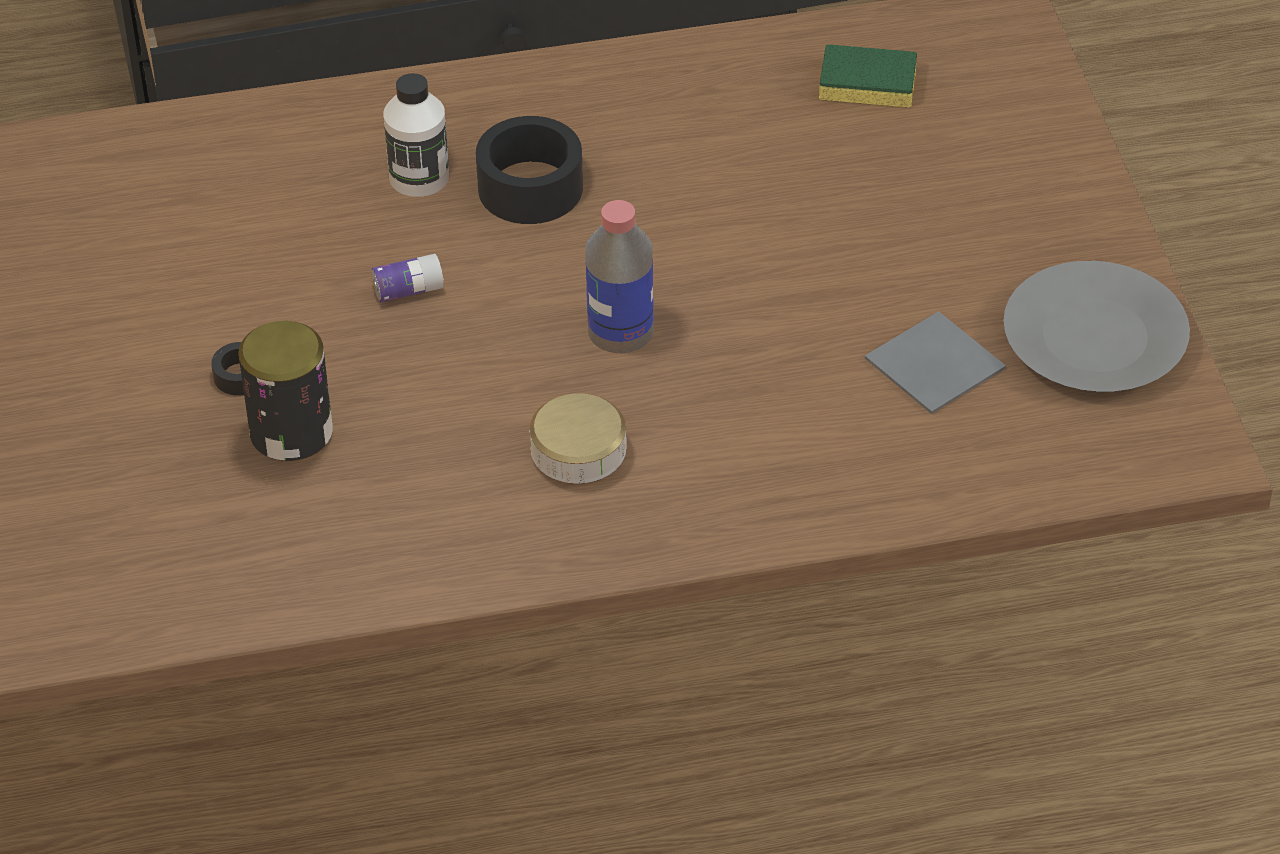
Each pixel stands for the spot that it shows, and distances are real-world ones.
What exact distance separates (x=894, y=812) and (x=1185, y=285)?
34.37 inches

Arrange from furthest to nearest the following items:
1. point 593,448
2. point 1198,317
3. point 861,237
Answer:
point 1198,317 → point 861,237 → point 593,448

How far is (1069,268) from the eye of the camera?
304.3cm

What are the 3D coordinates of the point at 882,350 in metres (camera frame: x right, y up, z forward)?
(0.221, 0.070, 2.989)

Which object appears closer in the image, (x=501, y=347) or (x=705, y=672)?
(x=501, y=347)

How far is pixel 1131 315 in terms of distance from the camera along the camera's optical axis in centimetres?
301.6

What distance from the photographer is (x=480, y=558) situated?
282.6cm

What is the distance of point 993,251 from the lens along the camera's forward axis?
10.112 ft

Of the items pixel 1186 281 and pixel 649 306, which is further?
pixel 1186 281

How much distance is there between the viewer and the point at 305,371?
2.833m

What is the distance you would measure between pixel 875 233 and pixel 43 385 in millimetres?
789

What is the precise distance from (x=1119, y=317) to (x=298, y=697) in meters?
1.029

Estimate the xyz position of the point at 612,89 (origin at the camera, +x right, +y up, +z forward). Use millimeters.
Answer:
(-27, 335, 3247)

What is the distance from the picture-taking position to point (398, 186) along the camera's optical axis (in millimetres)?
3142

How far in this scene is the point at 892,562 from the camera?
2842mm

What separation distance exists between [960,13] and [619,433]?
704 mm

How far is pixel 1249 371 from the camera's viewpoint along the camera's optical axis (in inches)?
151.00
